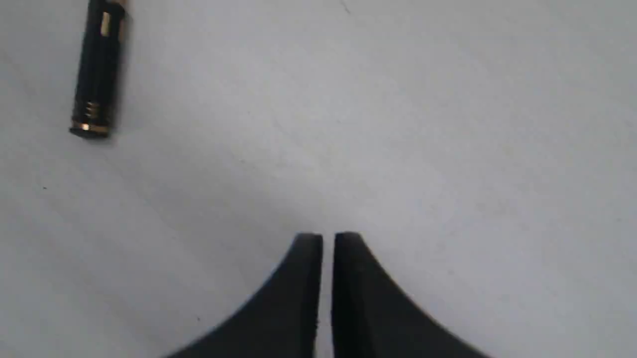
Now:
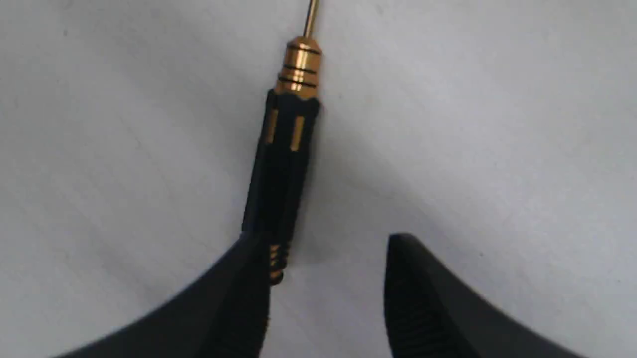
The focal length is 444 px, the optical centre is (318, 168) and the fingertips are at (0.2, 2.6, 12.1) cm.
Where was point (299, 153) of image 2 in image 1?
[108, 38]
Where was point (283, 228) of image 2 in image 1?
[104, 91]
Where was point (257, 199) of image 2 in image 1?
[87, 68]
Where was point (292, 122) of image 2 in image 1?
[102, 15]
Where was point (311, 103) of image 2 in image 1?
[116, 6]
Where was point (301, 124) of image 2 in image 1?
[108, 17]
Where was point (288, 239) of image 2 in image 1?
[107, 103]
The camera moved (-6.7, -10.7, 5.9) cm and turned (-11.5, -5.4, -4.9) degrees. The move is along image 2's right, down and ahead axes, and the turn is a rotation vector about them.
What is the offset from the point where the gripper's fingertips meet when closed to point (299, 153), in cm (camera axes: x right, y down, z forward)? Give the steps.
Match in image 1: (108, 38)
Lens distortion: small
Without the rotation = (108, 38) rotated by (11.5, 5.4, 4.9) degrees = (158, -76)
Disparity in y = -76 - 153 = -229 px
Pixels from centre = -76 - 168 = -244 px
Depth = (focal length * move down - pixels from centre * move ahead) / disparity = (444 * (-10.7) - (-244) * 5.9) / (-229) = (-4750.8 - (-1439.6)) / (-229) = -3311.2 / (-229) = 14.5 cm
Right of the camera = (x - centre x) * depth / focal length = (299 - 318) * 14.5 / 444 = -0.6 cm
Down from the camera = (y - centre y) * depth / focal length = (153 - 168) * 14.5 / 444 = -0.5 cm
From the fingertips = (right, down, depth) - fingertips = (-0.6, -0.5, 14.5) - (0.2, 2.6, 12.1) = (-0.8, -3.1, 2.4) cm
Would closing now pinch that exact spot? no
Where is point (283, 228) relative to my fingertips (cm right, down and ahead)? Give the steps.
Match in image 1: (104, 91)
Lens distortion: small
Without the rotation = (104, 91) rotated by (11.5, 5.4, 4.9) degrees = (154, -17)
Disparity in y = -17 - 228 = -245 px
Pixels from centre = -17 - 168 = -185 px
Depth = (focal length * move down - pixels from centre * move ahead) / disparity = (444 * (-10.7) - (-185) * 5.9) / (-245) = (-4750.8 - (-1091.5)) / (-245) = -3659.3 / (-245) = 14.9 cm
Right of the camera = (x - centre x) * depth / focal length = (283 - 318) * 14.9 / 444 = -1.2 cm
Down from the camera = (y - centre y) * depth / focal length = (228 - 168) * 14.9 / 444 = 2.0 cm
From the fingertips = (right, down, depth) - fingertips = (-1.2, 2.0, 14.9) - (0.2, 2.6, 12.1) = (-1.4, -0.6, 2.8) cm
Would closing now pinch that exact spot? no
